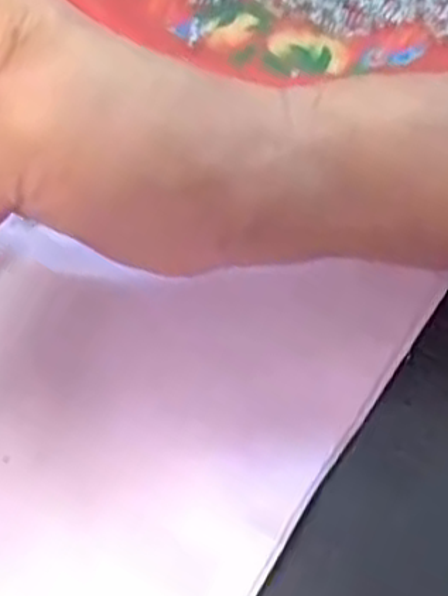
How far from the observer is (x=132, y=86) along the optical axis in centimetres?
23.5

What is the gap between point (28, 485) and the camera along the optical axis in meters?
0.300

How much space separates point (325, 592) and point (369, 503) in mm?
53

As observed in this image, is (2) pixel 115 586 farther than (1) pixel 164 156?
Yes

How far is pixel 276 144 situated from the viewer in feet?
0.803

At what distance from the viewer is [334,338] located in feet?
0.959

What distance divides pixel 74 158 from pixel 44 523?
11.8 centimetres

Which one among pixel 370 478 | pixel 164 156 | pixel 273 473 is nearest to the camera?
pixel 164 156

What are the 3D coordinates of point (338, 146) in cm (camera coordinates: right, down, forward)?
(3.0, -4.0, 25.0)

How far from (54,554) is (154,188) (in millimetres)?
117

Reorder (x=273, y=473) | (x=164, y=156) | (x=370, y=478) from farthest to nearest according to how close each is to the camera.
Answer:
(x=370, y=478), (x=273, y=473), (x=164, y=156)

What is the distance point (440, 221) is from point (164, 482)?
4.34 inches

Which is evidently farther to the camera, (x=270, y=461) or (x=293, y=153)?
(x=270, y=461)

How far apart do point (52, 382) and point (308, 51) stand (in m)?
0.155

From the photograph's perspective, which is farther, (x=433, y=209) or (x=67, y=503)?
(x=67, y=503)

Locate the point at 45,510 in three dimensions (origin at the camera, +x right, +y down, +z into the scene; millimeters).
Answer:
(-51, 61, 296)

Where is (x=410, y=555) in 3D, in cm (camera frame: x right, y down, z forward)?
(10.4, 14.2, 54.1)

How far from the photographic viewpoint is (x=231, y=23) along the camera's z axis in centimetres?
37.0

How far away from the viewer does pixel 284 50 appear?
14.21 inches

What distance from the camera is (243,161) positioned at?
244 millimetres

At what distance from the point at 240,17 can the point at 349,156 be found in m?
0.143

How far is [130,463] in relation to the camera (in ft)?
0.962

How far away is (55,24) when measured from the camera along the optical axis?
0.789ft
